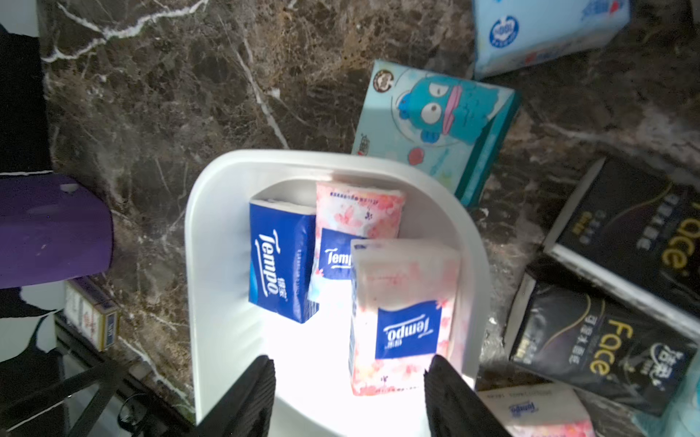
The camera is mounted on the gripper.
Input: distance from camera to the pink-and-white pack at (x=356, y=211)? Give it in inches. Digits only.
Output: 5.4
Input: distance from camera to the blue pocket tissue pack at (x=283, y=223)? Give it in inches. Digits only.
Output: 6.0
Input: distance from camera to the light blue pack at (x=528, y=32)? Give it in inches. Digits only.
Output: 4.1
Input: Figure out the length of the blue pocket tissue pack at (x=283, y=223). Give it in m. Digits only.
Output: 0.072
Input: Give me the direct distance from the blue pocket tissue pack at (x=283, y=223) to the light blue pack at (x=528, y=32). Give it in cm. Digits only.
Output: 14.8
